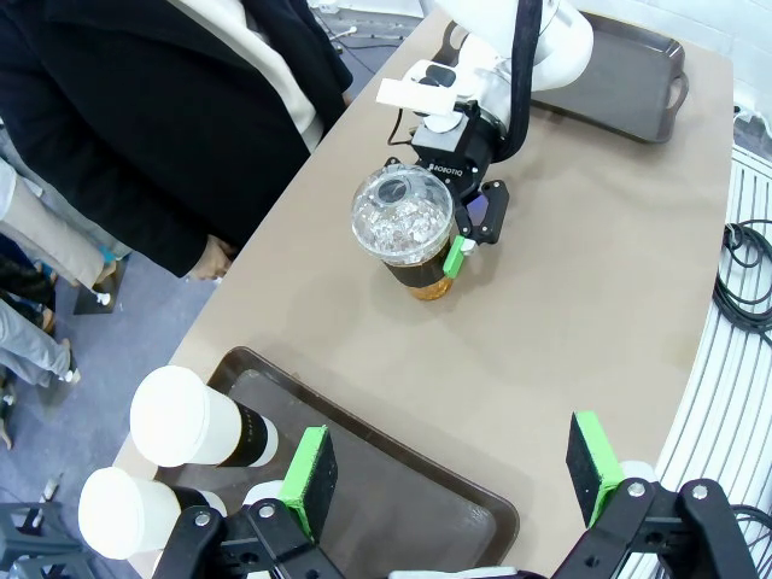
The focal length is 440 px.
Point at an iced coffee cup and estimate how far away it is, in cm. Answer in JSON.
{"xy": [403, 205], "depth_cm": 36.4}
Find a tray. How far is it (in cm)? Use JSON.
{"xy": [403, 513], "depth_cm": 41.4}
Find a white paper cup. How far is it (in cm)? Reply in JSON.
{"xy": [183, 421], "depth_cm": 32.8}
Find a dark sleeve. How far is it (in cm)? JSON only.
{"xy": [60, 147], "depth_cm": 42.6}
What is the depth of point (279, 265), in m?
0.58
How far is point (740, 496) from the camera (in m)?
0.42
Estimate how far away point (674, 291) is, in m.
0.43
